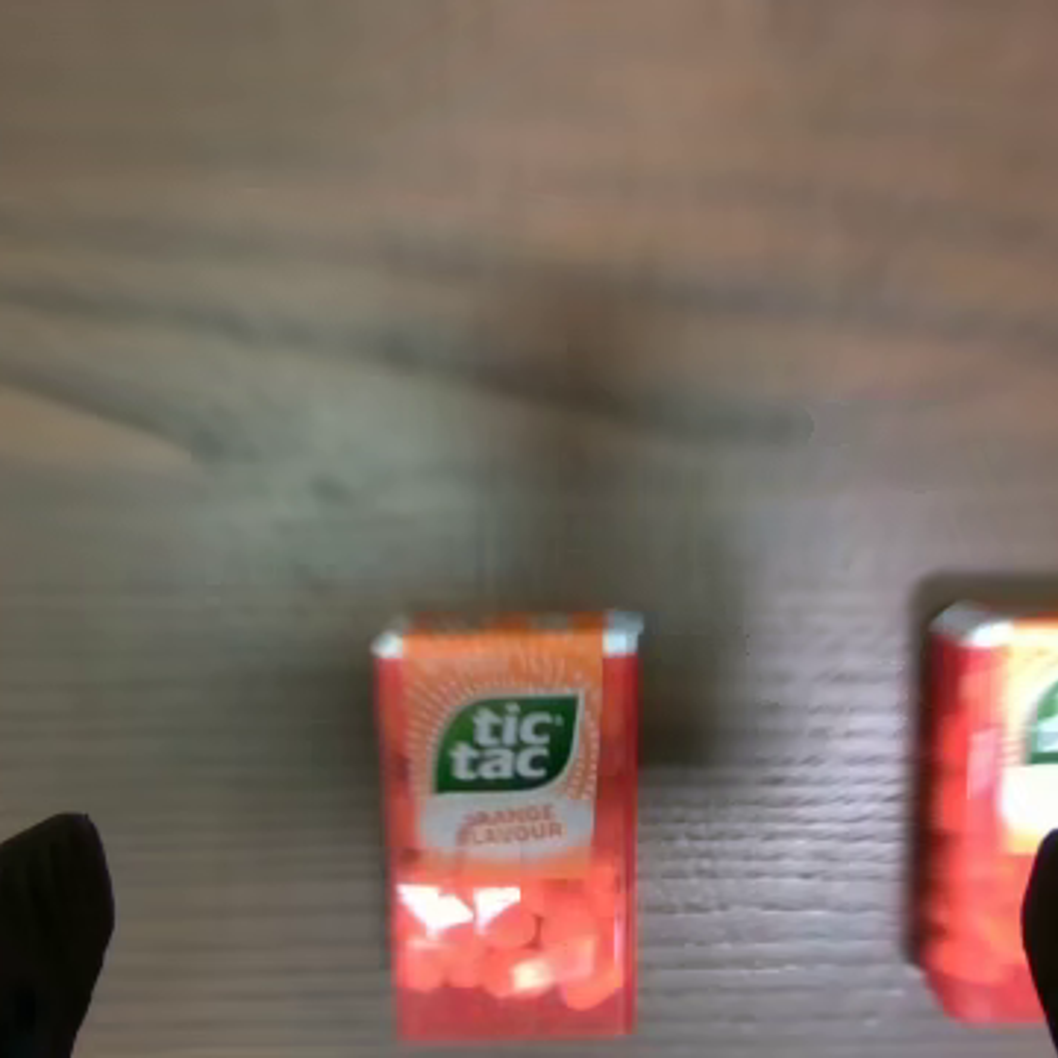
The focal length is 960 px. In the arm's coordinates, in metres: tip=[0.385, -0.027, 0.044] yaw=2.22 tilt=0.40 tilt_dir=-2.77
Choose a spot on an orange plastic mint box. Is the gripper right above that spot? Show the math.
Orange plastic mint box: at (512, 689)
Going straight down, the gripper lands at: (534, 752)
Offset right in the image: about -0.003 m
Offset up in the image: about 0.009 m
Image right, in the arm's axes = (cos(yaw), sin(yaw)) = (cos(2.22), sin(2.22)) = (-0.605, 0.797)
Image up, in the arm's axes = (-sin(yaw), cos(yaw)) = (-0.797, -0.605)
Move = offset right * image right + offset up * image up = -0.003 * (-0.605, 0.797) + 0.009 * (-0.797, -0.605) = (-0.005, -0.008) m
New position = tip + move = (0.385, -0.027) + (-0.005, -0.008) = (0.380, -0.035) m
Distance to move = sqrt((-0.005)^2 + (-0.008)^2) = 0.009 m
Lined up (within 0.02 m)? 0.009 < 0.02, so yes
